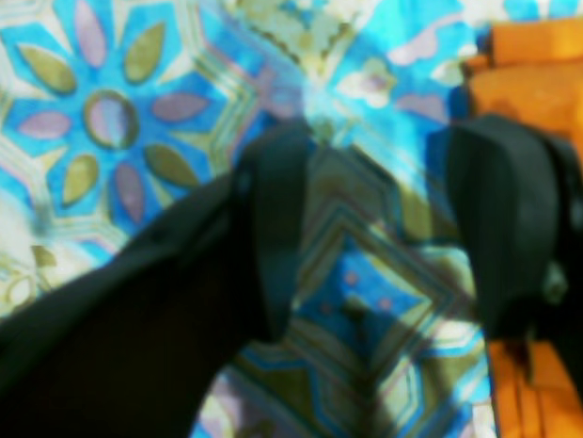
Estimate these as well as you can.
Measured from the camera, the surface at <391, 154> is 0.143 meters away.
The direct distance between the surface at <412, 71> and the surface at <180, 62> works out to 0.066 meters.
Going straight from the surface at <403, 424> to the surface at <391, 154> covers 0.087 meters.
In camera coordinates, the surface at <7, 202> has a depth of 0.181 meters.
